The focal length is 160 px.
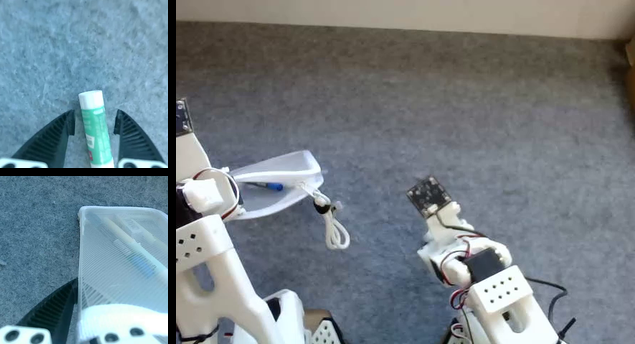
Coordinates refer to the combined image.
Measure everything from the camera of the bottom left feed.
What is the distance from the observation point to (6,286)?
9.33 inches

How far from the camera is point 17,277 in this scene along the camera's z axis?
0.24 metres

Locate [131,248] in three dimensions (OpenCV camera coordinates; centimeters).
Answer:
(6.6, -1.6, 21.9)

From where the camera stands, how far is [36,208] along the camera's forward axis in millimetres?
232

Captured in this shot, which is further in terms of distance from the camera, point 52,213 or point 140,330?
point 52,213

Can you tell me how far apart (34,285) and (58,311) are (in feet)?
0.50

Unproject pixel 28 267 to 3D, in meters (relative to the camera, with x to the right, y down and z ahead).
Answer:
(-0.082, 0.012, 0.236)

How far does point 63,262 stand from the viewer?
0.775 ft

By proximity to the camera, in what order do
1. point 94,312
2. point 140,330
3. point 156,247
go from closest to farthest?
point 140,330 < point 94,312 < point 156,247

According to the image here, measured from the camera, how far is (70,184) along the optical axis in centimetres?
23.1

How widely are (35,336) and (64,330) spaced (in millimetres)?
25

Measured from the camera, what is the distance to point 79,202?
0.23 meters

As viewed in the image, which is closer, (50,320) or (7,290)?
(50,320)

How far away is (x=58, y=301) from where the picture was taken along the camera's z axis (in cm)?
10.6

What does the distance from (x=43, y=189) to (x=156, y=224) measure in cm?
17.2

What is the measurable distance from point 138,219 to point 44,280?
0.17m

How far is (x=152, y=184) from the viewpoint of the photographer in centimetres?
23.4
